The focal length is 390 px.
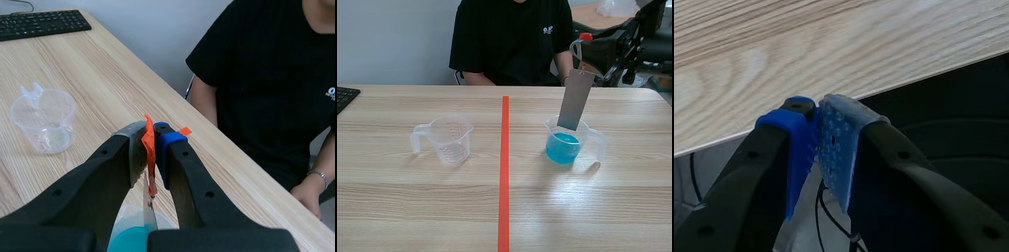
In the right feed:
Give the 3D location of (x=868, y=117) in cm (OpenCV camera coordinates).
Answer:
(0.7, -0.3, 10.8)

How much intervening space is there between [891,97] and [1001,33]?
0.232 m

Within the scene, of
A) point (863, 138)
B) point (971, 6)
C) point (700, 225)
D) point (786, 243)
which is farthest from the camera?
point (786, 243)

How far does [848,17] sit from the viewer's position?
166 millimetres

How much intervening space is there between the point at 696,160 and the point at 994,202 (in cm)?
73.4

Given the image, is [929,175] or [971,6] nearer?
[929,175]

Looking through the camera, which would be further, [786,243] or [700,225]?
[786,243]

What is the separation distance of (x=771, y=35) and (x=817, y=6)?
0.024 m

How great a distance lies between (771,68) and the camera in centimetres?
16.6

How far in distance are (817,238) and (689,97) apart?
2.635 ft

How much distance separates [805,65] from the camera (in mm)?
166

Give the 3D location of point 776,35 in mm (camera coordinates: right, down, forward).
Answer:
(-29, -39, 166)

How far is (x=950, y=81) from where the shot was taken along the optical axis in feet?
1.296

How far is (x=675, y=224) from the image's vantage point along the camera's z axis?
93.3cm

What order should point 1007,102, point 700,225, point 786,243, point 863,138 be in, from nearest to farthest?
point 700,225 → point 863,138 → point 1007,102 → point 786,243

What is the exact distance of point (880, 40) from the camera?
166mm

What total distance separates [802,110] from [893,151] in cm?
3.3

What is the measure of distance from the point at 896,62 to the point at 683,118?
9.6 cm

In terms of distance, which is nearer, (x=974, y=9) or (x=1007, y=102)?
(x=974, y=9)

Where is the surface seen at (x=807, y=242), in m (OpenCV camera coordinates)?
(-0.081, 0.268, 0.924)

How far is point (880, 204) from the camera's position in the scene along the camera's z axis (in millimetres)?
96

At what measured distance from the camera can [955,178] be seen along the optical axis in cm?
39.7

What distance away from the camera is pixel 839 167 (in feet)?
0.380
